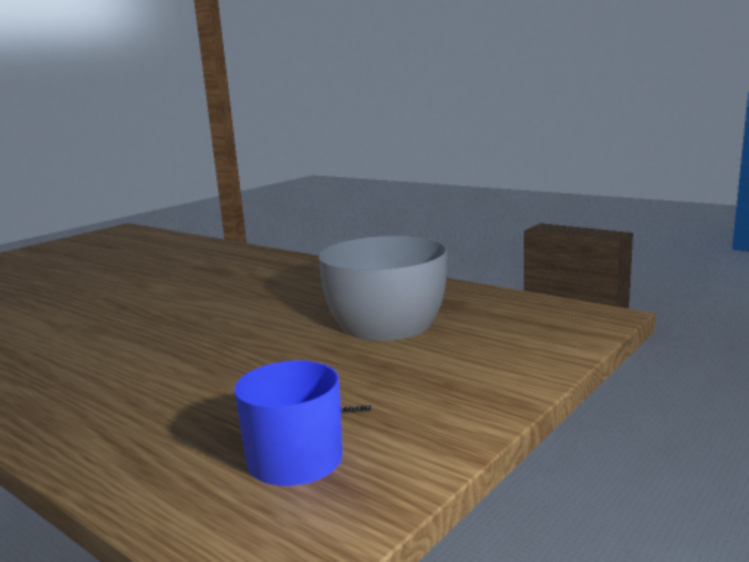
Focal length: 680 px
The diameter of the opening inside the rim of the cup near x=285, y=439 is 3 inches.
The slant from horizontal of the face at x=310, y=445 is 88°.
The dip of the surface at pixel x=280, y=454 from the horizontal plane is 88°.
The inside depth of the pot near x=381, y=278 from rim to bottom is 4 inches.
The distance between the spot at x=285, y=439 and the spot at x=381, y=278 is 12 inches.
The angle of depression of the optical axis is 17°.
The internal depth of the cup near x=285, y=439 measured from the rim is 3 inches.
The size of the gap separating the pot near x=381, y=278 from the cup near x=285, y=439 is 8 inches.
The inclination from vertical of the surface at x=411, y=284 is 3°.
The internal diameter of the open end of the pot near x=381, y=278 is 6 inches.
